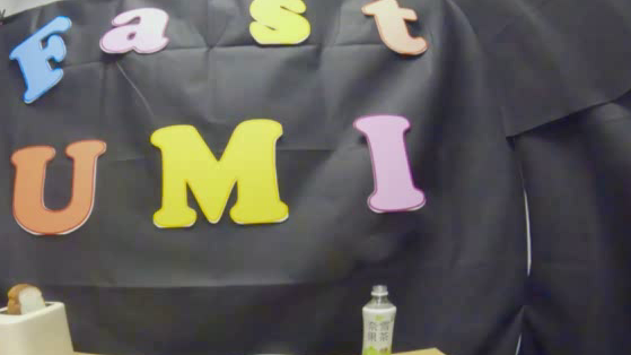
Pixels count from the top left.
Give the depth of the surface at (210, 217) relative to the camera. Around 899 mm
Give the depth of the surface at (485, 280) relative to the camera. Around 954 mm
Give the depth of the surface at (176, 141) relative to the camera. Around 938 mm
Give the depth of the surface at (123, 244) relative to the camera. Around 837 mm
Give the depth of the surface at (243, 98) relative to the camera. Around 1009 mm
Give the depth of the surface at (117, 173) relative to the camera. Around 883 mm
